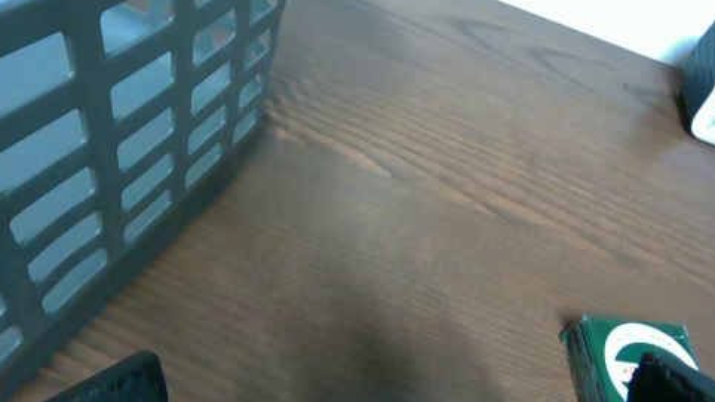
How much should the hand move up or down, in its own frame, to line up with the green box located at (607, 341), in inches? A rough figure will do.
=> Down: 4 in.
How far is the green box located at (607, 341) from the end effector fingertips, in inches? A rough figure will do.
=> 7 in.
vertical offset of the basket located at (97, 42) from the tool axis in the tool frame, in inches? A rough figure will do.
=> Up: 2 in.
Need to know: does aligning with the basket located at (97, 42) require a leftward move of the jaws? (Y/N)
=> Y.
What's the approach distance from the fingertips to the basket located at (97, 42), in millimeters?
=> 54 mm.
